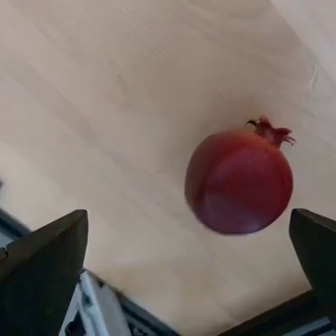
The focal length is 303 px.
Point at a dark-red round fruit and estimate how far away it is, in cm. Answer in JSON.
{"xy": [239, 182], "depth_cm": 12.0}
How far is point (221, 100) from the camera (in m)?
0.141
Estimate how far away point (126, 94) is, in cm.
14.6
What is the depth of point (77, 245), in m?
0.095
